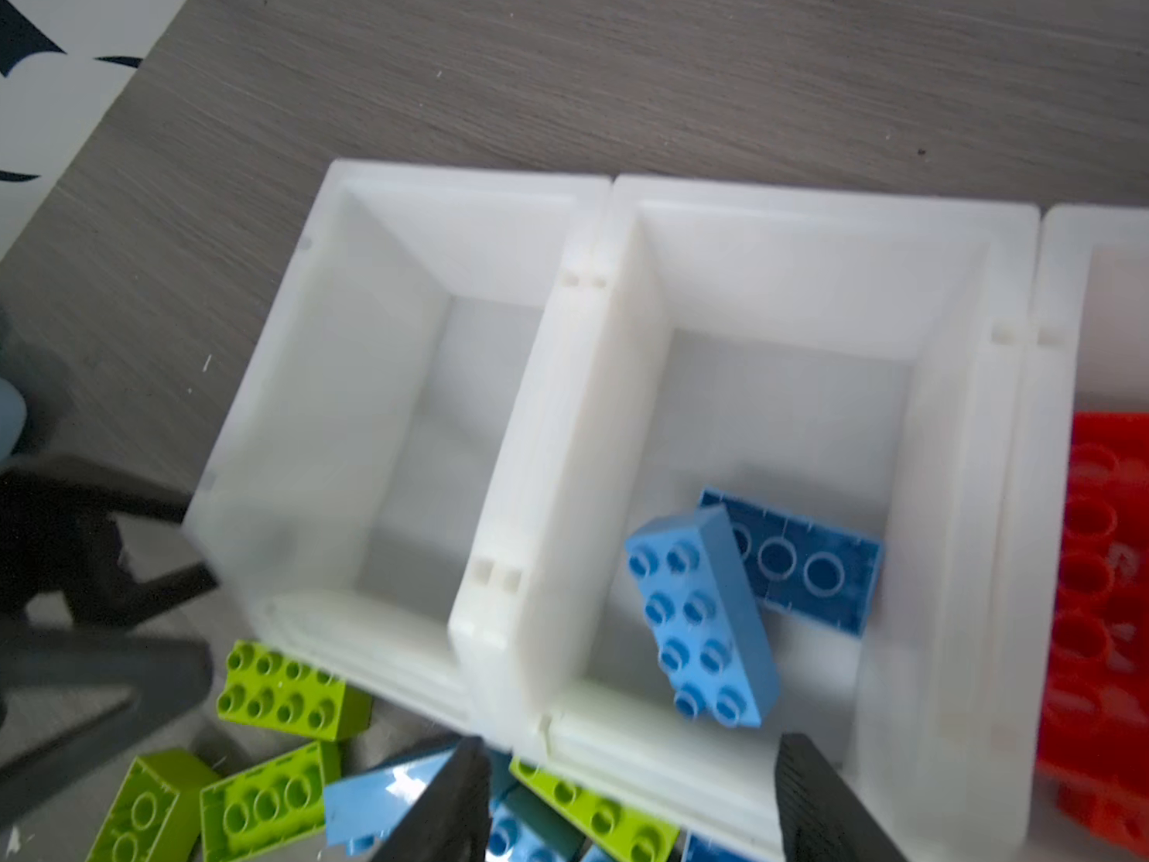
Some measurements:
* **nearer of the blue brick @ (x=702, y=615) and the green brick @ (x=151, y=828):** blue brick
